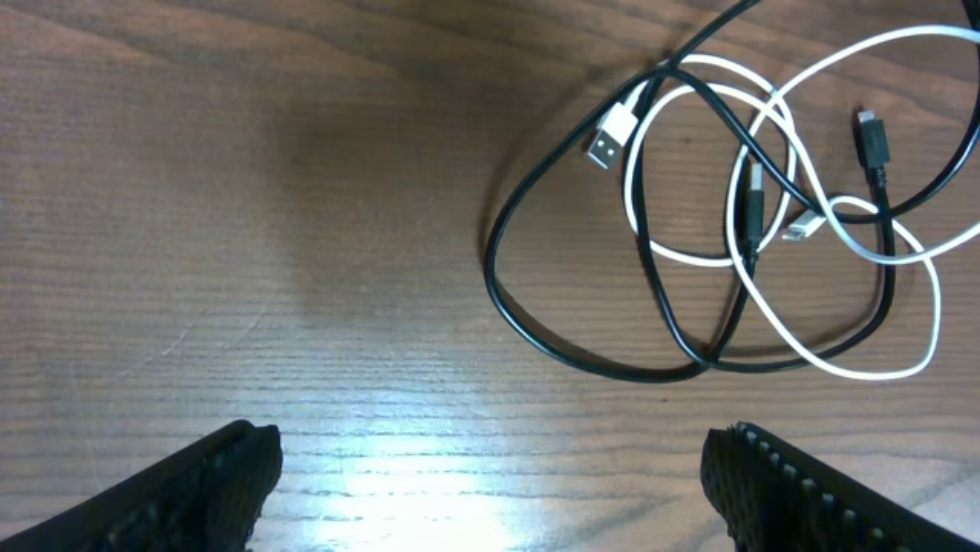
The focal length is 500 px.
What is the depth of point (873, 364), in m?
0.253
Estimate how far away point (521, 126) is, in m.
0.207
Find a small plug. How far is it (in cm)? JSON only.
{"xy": [617, 124], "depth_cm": 21.2}
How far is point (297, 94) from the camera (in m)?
0.188
